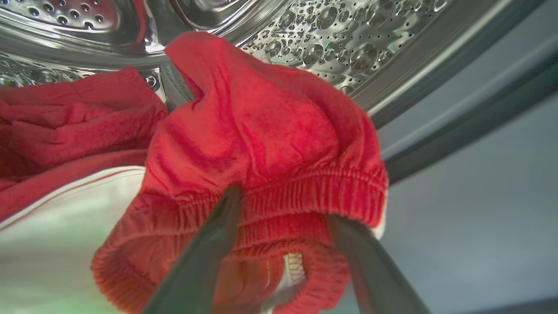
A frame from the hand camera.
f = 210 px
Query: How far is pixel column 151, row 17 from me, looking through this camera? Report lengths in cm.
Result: About 24.7 cm.
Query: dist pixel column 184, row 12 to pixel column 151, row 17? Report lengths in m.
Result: About 0.039 m.
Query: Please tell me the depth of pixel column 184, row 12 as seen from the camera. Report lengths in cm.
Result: About 25.5 cm.
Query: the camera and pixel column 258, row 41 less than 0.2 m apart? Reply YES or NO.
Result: NO.
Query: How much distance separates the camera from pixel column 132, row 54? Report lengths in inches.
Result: About 10.4 in.
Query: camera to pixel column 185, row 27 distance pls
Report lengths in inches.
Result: About 10.5 in.
